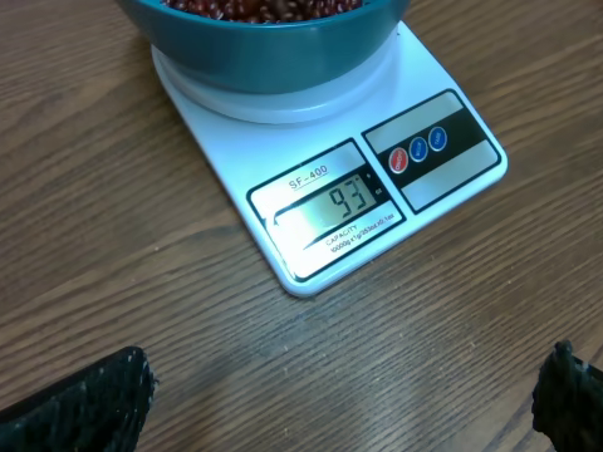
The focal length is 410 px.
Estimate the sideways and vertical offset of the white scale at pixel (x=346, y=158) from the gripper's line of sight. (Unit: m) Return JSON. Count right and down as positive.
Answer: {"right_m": -0.003, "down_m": -0.007}
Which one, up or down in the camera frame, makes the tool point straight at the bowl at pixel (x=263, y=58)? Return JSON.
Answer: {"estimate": "up"}
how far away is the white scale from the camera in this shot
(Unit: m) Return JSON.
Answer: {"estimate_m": 0.224}
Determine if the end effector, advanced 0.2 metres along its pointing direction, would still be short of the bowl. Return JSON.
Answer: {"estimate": false}
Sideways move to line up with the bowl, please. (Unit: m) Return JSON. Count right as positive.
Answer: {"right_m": -0.036}
